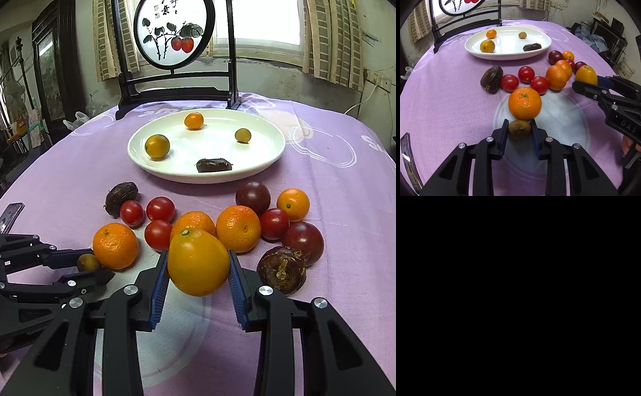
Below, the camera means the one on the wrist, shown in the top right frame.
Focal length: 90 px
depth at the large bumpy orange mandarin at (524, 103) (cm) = 10.7
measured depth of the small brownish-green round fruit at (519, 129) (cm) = 10.1
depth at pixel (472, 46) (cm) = 21.6
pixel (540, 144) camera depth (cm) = 7.4
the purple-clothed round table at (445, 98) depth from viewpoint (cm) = 14.0
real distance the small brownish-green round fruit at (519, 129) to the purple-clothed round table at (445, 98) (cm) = 15.5
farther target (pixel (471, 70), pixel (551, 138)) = pixel (471, 70)
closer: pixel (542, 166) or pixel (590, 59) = pixel (542, 166)
